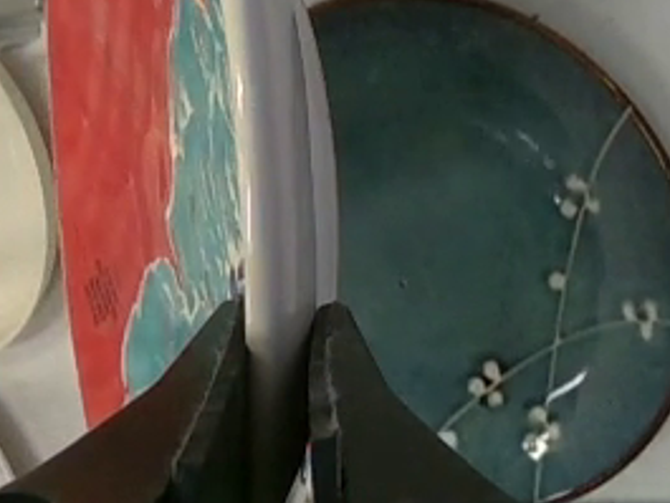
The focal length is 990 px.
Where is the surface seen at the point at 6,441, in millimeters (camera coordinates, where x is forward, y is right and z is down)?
(585, -194, 111)

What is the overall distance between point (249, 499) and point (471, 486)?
0.05 metres

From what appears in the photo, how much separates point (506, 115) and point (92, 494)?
0.30 m

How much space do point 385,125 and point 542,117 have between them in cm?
6.5

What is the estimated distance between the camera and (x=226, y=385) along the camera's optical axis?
0.11 metres

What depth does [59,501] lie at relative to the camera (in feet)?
0.25

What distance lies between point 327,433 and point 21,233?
45.4 cm

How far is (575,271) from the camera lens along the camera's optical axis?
36.8 centimetres

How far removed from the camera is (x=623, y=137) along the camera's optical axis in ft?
1.08

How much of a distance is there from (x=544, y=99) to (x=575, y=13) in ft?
0.11

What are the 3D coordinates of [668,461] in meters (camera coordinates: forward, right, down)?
(0.384, 0.128, 0.081)

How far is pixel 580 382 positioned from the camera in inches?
14.78

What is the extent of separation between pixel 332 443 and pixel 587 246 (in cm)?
28.3

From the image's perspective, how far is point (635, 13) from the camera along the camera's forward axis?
0.34 m

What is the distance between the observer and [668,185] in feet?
1.07

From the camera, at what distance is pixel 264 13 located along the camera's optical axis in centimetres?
12.7

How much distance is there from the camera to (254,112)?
0.416ft

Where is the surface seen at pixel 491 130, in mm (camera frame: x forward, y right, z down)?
(366, 58, -45)
